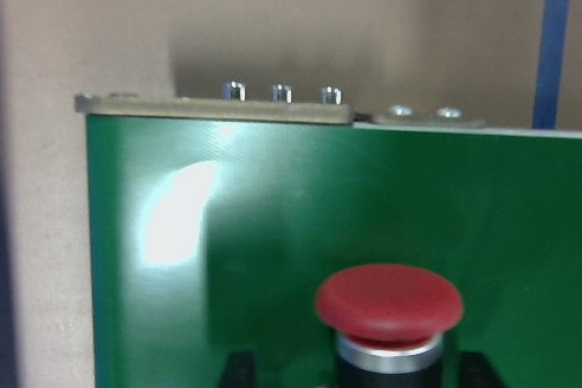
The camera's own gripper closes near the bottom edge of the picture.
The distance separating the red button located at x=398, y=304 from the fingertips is 3.4 cm.
